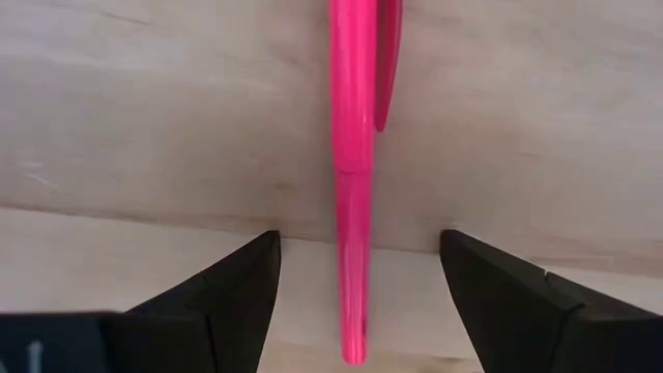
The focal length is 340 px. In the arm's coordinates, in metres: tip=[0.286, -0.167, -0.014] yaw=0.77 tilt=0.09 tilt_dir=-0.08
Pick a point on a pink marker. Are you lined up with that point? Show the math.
Pink marker: pixel (352, 187)
Going straight down, the gripper lands at: (365, 248)
Gap right in the image ≈ -0.006 m
Gap up in the image ≈ 0.024 m
Image right, in the arm's axes = (cos(yaw), sin(yaw)) = (cos(0.77), sin(0.77)) = (0.718, 0.696)
Image up, in the arm's axes = (-sin(yaw), cos(yaw)) = (-0.696, 0.718)
Move = gap right × image right + gap up × image up = -0.006 × (0.718, 0.696) + 0.024 × (-0.696, 0.718) = (-0.021, 0.013) m
Target = tip + move = (0.286, -0.167) + (-0.021, 0.013) = (0.265, -0.154) m
Length of the move = √((-0.021)² + 0.013²) = 0.025 m
Lined up (within 0.02 m)? 0.025 ≥ 0.02, so no
